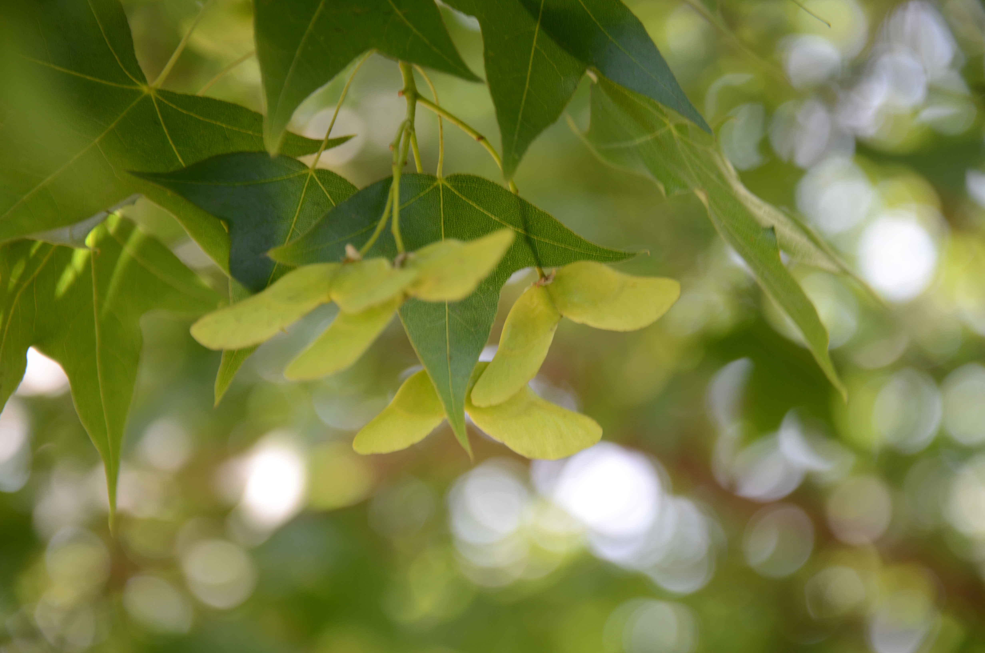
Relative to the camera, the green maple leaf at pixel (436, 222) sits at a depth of 0.173 metres.
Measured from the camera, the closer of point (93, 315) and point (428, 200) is point (428, 200).
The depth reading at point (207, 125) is 0.179 metres.
